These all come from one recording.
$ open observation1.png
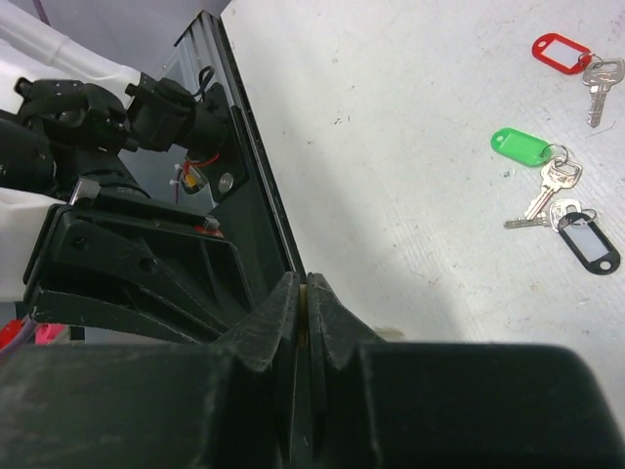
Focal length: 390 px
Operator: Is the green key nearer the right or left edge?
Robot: right
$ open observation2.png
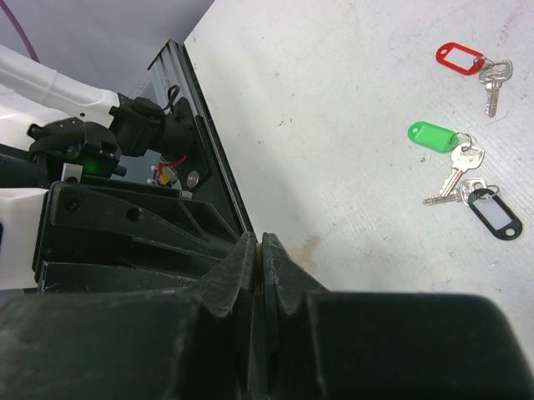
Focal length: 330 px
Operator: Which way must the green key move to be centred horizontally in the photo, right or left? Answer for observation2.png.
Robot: left
